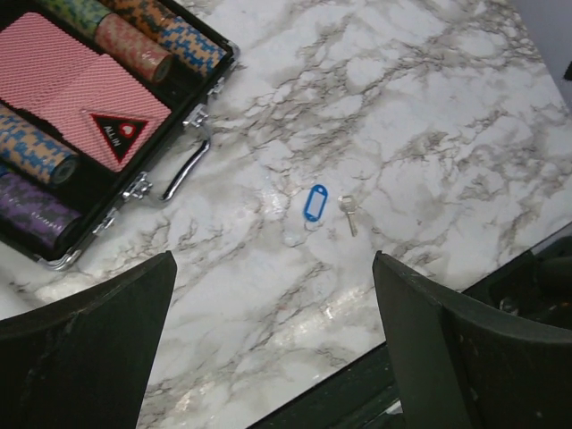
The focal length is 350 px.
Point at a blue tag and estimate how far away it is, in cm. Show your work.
Location: (318, 194)
Opposite edges: (309, 221), (321, 186)
Span in the image = √((321 − 309)² + (221 − 186)²) = 37 px
Actual span ≈ 4.7 cm
Distance from the camera = focal length × actual span / span in the image = 350 × 4.7 / 37 = 44.5 cm
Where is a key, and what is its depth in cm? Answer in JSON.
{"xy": [346, 201], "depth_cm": 44.0}
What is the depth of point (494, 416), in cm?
6.7
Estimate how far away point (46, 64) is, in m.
0.34
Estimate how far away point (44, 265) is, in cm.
29.5
